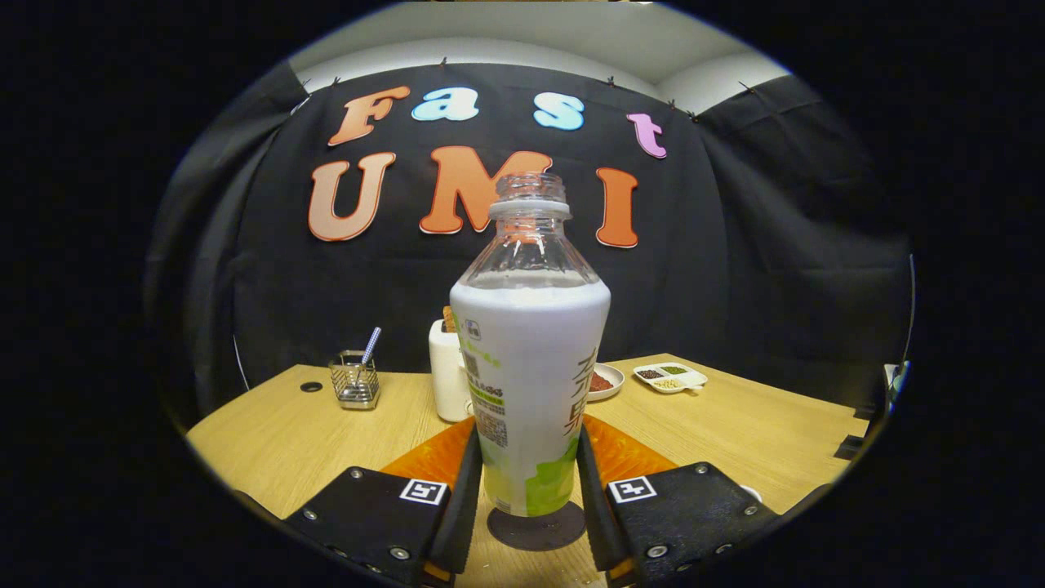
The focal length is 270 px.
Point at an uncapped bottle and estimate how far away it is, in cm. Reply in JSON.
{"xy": [529, 385], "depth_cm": 8.5}
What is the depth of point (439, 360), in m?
0.345
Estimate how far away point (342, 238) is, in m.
0.544
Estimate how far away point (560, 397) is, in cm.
9.0
